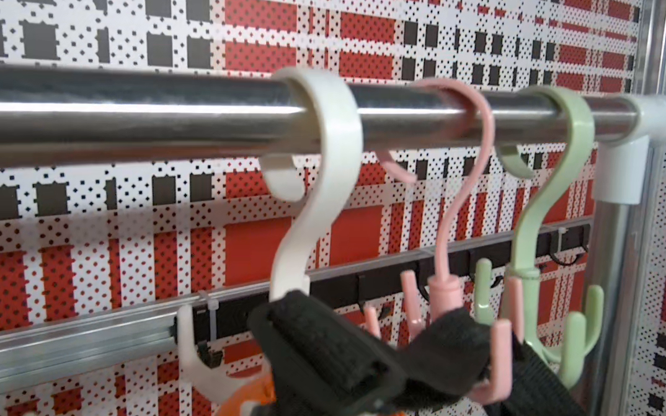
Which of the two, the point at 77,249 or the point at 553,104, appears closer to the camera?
the point at 553,104

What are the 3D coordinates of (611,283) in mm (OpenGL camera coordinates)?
(162, -41, -276)

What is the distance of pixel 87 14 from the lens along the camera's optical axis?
26.5 cm

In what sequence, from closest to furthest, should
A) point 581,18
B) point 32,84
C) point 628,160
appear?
point 32,84 < point 628,160 < point 581,18

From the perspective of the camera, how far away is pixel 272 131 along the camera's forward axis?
0.118 meters

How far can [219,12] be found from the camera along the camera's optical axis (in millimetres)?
319

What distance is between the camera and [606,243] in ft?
0.898

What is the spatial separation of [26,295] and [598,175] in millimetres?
382

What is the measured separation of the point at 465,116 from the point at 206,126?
0.099m

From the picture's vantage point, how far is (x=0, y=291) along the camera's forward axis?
0.266m

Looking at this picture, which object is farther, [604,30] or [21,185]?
[604,30]

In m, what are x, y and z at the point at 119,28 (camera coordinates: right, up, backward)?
(-0.154, 0.121, -0.278)

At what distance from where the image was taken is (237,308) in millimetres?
340

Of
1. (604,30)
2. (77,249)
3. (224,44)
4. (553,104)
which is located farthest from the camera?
(604,30)

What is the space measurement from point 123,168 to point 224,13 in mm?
141

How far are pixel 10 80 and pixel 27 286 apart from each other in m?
0.260

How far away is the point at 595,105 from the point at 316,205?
18.2 centimetres

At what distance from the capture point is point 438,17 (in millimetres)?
459

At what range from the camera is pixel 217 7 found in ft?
1.041

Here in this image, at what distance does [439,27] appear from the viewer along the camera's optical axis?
464 millimetres

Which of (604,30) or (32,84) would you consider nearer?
(32,84)

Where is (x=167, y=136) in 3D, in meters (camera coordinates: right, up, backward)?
(-0.042, 0.017, -0.100)

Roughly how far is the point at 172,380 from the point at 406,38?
0.384m
